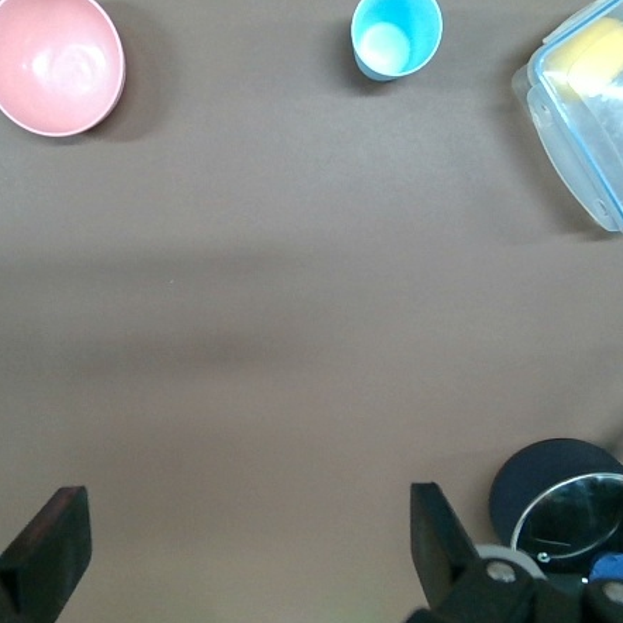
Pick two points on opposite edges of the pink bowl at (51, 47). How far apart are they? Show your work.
True span ≈ 13.5 cm
Edge pixels: (1, 109), (102, 9)
Span in pixels = √((102 - 1)² + (109 - 9)²) = 142 px
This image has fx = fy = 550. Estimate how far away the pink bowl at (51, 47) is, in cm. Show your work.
Depth = focal length × true span / span in pixels = 550 × 13.5 / 142 = 52.3 cm
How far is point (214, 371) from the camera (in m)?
0.610
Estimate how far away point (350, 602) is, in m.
0.662
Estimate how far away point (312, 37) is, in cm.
53.7
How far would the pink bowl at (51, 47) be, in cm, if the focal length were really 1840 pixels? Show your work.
Depth = focal length × true span / span in pixels = 1840 × 13.5 / 142 = 174.9 cm
